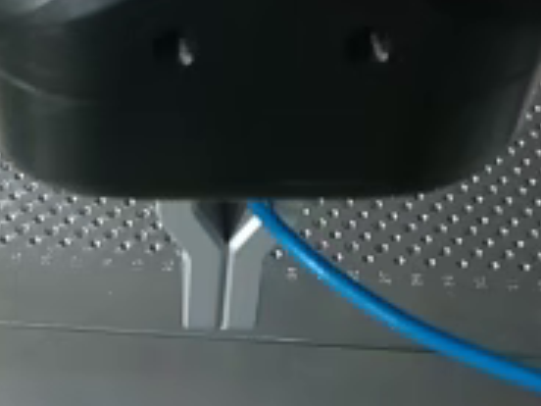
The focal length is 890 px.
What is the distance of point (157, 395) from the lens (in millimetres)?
505

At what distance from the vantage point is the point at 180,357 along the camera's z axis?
52.6 centimetres

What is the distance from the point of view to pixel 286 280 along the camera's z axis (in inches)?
22.75

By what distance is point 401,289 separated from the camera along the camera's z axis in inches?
22.95

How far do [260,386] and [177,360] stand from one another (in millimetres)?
51

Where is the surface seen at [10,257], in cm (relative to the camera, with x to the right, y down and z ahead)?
(-16.9, 3.5, 56.5)

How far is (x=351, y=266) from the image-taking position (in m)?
0.593

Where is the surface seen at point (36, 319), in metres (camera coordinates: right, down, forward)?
(-0.143, 0.071, 0.532)

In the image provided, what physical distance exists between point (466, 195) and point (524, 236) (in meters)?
0.050

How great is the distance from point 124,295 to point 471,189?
262mm

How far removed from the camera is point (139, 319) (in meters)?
0.542

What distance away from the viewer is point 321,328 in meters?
0.554

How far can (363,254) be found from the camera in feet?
1.972

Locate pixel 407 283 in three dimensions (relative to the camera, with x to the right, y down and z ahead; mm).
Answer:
(87, 52, 587)

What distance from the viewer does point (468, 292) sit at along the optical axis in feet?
1.928

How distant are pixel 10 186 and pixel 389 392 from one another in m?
0.290

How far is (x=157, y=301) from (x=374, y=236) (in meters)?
0.157

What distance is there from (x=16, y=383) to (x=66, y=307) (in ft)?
0.204
